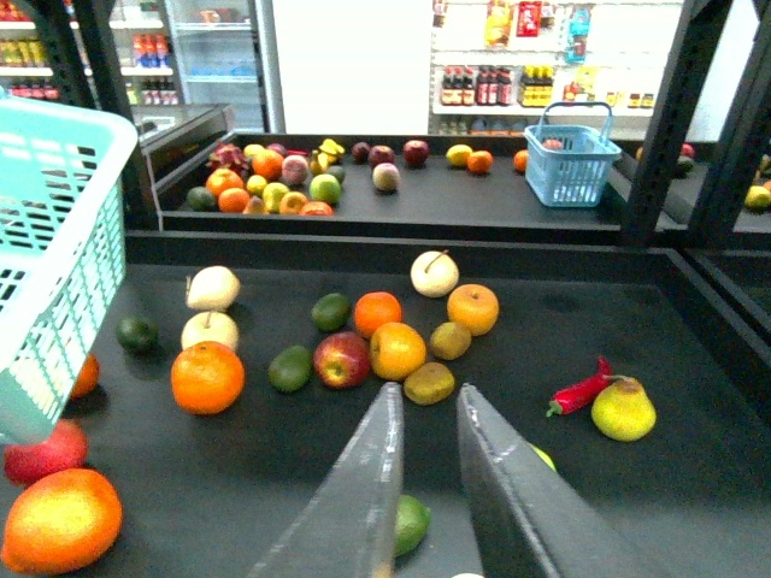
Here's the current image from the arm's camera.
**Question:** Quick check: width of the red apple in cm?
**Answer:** 7.9 cm

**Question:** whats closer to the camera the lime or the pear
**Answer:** the lime

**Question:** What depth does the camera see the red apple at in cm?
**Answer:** 66.1 cm

